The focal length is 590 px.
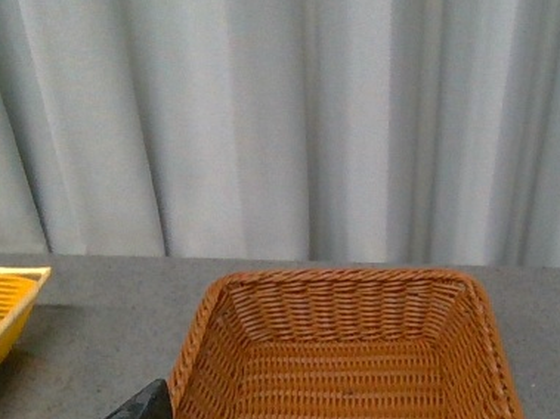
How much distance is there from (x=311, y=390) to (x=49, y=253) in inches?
16.82

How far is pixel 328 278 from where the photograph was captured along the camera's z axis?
1.738 feet

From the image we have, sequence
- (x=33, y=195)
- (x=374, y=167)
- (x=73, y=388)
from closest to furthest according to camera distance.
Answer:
1. (x=73, y=388)
2. (x=374, y=167)
3. (x=33, y=195)

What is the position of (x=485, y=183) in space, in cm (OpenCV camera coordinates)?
(22.9, -2.9, 64.0)

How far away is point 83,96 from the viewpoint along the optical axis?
628mm

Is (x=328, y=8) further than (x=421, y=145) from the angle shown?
No

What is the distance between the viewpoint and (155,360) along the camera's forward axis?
1.791 feet

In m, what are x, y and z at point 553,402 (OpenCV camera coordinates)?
(0.227, 0.160, 0.455)

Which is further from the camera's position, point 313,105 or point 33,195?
point 33,195

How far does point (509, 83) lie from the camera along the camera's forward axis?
0.585m

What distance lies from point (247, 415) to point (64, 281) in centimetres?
32.9

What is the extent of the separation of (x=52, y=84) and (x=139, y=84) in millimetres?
83

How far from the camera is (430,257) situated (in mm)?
717

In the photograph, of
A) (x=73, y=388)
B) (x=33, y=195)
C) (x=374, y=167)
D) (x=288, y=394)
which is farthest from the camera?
(x=33, y=195)

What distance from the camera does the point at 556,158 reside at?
2.094ft

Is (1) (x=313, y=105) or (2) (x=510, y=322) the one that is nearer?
(2) (x=510, y=322)

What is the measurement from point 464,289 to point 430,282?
32 mm

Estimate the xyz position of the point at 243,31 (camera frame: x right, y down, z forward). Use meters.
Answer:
(-0.033, -0.167, 0.582)

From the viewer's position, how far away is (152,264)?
0.718 metres

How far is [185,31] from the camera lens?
0.606m

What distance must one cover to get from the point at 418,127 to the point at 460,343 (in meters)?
0.264

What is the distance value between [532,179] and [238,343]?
1.274 feet

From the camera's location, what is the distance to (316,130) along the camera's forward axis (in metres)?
0.653
